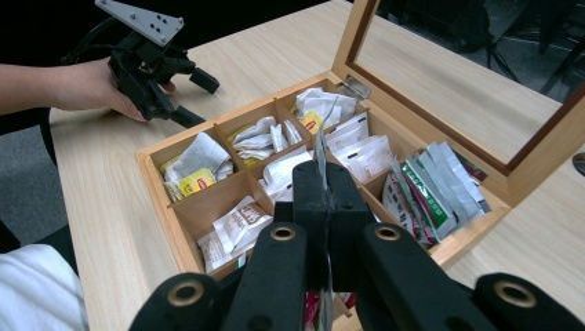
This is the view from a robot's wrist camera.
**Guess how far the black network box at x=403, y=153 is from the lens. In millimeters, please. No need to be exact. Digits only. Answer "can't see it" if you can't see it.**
can't see it

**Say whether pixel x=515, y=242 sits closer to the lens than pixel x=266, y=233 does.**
No.

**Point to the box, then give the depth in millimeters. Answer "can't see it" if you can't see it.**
x=235, y=115, 310 mm

